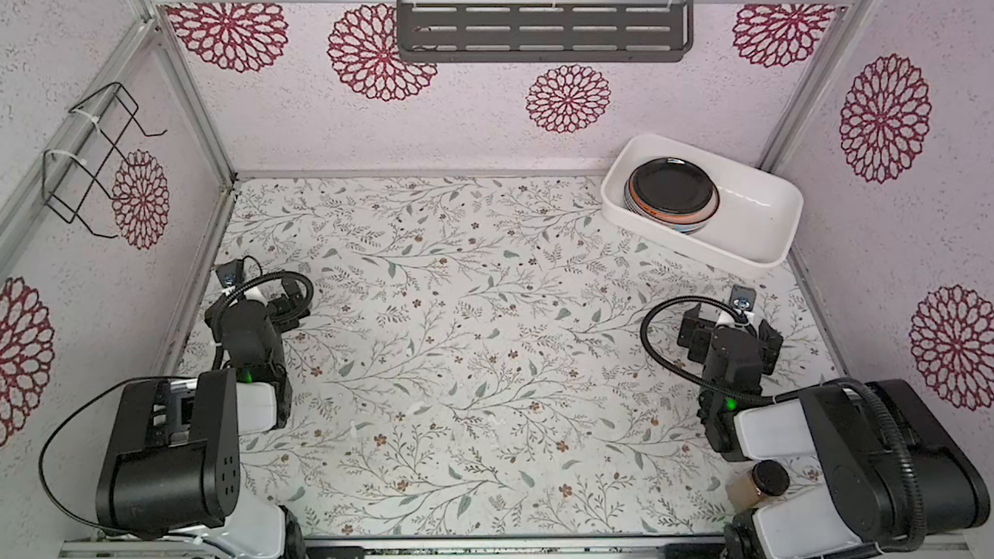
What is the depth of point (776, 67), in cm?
110.1
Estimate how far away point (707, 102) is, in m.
1.17
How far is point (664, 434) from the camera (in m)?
0.88
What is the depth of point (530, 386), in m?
0.94
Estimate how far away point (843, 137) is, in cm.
104.8
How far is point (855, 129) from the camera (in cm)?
101.8
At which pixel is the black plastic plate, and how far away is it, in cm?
(671, 184), 113.9 cm
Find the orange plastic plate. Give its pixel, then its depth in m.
(713, 203), 1.119 m
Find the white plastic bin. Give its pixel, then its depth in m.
(759, 218), 1.161 m
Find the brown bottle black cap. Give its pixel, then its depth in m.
(772, 479), 0.735 m
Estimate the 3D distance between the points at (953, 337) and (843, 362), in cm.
22.3
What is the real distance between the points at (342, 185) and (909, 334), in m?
1.05
